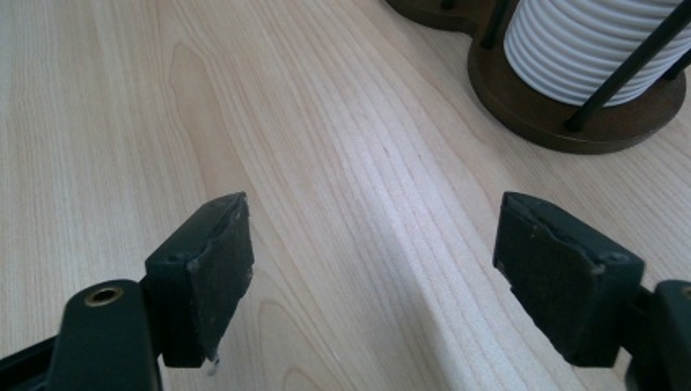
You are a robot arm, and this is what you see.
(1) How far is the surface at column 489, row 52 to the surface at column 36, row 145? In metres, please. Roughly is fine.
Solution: Around 0.25 metres
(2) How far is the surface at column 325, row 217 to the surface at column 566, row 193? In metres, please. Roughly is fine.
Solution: Around 0.12 metres
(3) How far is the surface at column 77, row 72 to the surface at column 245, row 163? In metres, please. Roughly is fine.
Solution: Around 0.13 metres
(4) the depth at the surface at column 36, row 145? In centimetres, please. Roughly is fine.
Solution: Around 19 centimetres
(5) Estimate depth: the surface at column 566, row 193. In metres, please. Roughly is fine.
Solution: Around 0.17 metres
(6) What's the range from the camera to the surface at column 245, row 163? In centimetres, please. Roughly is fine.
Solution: Around 18 centimetres
